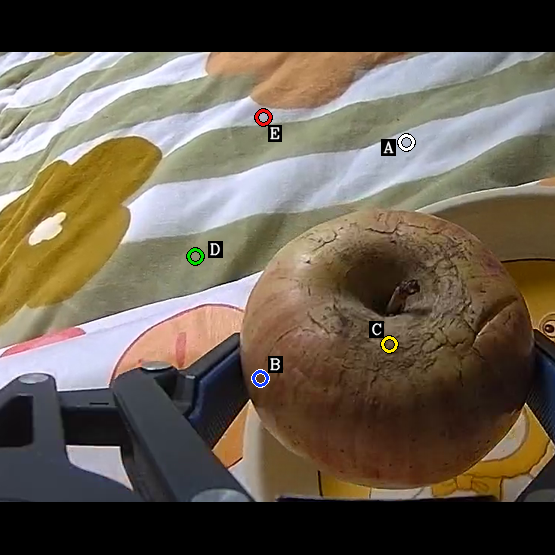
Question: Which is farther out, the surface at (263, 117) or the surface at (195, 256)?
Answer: The surface at (263, 117).

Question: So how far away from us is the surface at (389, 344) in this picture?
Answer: 109 mm.

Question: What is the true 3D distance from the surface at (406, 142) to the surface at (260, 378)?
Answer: 474 mm.

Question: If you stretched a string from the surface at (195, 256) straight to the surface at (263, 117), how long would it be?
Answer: 196 mm.

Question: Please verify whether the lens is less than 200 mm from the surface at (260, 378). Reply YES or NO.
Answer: YES.

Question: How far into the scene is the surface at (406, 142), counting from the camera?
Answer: 547 mm.

